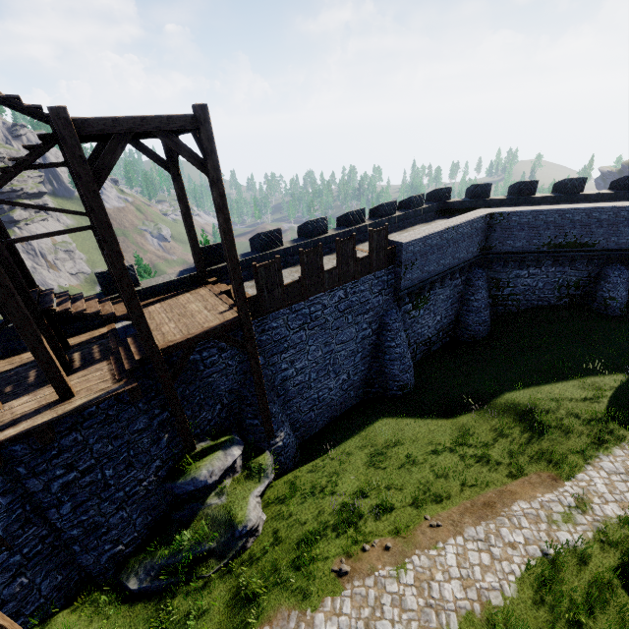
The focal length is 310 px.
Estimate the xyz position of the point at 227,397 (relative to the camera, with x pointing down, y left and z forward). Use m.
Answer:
(3.40, 3.57, 12.89)

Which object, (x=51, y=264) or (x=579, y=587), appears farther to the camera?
(x=51, y=264)

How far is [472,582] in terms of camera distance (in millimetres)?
8875

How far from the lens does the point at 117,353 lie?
10.4 m

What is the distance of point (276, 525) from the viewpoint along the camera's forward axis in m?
11.6

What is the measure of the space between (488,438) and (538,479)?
106 inches

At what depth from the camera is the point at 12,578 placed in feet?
27.3

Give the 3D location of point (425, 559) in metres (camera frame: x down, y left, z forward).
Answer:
(7.43, -3.35, 9.53)

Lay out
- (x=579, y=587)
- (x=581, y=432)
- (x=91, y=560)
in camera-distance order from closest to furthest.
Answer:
(x=579, y=587), (x=91, y=560), (x=581, y=432)

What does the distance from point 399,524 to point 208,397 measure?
326 inches

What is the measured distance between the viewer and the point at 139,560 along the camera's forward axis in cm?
1006

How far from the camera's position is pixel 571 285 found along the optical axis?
69.8 ft

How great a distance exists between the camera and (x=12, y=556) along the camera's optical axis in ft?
27.3

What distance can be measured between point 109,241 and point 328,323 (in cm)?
952

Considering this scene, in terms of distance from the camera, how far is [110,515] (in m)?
9.61

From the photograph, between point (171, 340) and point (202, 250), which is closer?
point (171, 340)

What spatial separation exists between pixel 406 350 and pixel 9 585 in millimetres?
17085

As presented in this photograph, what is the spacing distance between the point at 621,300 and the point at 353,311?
716 inches

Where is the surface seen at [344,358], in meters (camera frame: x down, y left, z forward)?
(2.31, -1.58, 16.58)

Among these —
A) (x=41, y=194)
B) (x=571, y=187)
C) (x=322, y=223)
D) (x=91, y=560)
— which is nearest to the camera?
(x=91, y=560)

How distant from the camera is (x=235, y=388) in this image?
12969 mm

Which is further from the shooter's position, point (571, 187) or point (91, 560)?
point (571, 187)

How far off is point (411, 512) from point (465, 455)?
3.97 m
